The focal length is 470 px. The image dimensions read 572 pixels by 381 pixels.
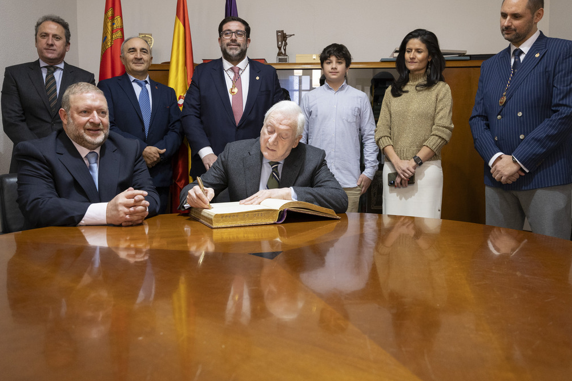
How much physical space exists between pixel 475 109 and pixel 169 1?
3.37m

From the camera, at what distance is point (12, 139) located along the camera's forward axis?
2946 mm

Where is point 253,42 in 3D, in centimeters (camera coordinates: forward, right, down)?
(474, -33, -150)

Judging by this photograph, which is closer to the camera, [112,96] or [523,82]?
[523,82]

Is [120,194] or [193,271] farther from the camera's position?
[120,194]

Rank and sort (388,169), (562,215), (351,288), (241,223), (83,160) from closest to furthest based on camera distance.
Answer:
(351,288)
(241,223)
(83,160)
(562,215)
(388,169)

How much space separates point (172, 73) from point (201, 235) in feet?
9.22

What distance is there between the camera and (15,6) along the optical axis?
3731 mm

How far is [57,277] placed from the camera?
0.98 m

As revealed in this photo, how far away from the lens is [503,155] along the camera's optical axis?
2424mm

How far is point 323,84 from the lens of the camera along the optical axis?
11.3 feet

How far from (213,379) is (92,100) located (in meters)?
1.71

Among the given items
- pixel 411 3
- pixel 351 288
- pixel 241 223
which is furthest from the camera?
pixel 411 3

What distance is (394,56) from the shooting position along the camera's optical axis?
168 inches

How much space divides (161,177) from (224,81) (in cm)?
76

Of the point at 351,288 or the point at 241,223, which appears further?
the point at 241,223

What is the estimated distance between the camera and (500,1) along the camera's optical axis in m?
4.56

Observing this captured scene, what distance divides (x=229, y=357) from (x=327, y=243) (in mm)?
731

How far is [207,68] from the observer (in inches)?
125

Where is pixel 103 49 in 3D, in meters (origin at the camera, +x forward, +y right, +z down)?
(3.94, -1.55, -1.19)

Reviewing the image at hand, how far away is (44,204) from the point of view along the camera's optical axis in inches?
66.6

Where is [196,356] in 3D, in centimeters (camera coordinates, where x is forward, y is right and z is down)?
(63, -12, 22)

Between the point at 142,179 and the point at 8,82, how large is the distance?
158 centimetres
